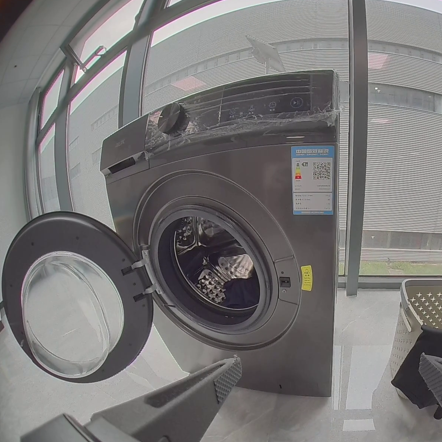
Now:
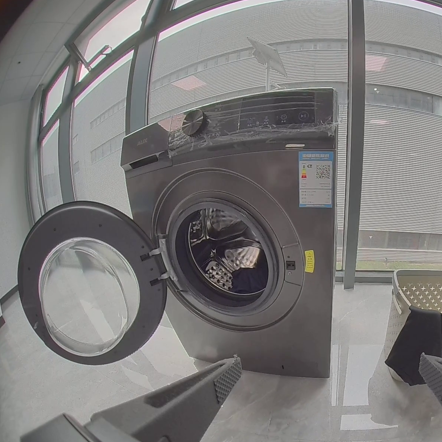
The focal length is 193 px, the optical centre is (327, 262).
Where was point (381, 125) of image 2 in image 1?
[382, 124]
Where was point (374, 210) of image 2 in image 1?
[377, 208]
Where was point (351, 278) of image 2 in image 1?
[354, 285]
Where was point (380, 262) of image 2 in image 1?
[382, 262]
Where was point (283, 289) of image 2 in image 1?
[278, 308]
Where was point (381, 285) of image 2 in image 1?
[386, 292]
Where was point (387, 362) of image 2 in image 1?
[394, 383]
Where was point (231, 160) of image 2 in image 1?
[212, 159]
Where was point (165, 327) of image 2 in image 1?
[159, 337]
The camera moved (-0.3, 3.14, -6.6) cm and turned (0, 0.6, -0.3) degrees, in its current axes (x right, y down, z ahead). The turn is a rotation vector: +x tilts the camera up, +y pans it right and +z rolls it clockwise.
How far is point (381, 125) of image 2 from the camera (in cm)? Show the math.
Match in image 1: (382, 124)
Lens distortion: too large to triangulate
Estimated depth ≈ 93.3 cm
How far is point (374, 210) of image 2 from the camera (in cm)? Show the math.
Match in image 1: (377, 208)
Lens distortion: small
Without the rotation = (377, 208) rotated by (0, -0.6, 0.3) degrees = (375, 208)
Disparity in y = 208 - 210 = -2 px, too small to triangulate
Estimated depth ≈ 115.3 cm
